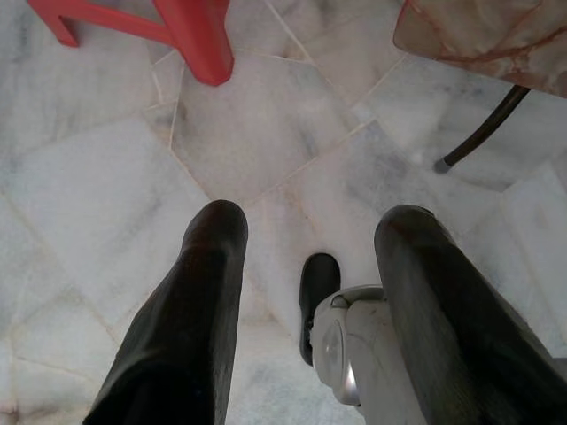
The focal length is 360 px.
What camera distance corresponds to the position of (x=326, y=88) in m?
0.684

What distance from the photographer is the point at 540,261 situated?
667 mm

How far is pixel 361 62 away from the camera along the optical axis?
0.688 m

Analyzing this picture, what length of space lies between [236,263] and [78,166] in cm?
70.8

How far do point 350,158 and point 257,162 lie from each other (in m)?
0.173

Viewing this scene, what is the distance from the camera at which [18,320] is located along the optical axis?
2.180 feet

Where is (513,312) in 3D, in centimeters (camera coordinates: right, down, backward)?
(4.7, 2.0, -7.3)

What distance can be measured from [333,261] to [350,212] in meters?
0.097

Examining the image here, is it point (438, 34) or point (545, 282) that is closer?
point (438, 34)

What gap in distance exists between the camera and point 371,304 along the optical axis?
27.7 centimetres

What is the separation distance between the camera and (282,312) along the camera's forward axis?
655 mm

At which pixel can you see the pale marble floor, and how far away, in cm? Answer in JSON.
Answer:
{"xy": [106, 177], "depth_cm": 67.5}

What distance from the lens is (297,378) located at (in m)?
0.647

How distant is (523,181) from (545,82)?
0.316 meters

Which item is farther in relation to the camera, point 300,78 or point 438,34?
point 300,78

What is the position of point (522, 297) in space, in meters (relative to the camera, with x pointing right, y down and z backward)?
(0.438, 0.154, -0.663)

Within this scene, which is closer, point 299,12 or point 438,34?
point 438,34

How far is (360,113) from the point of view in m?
0.680
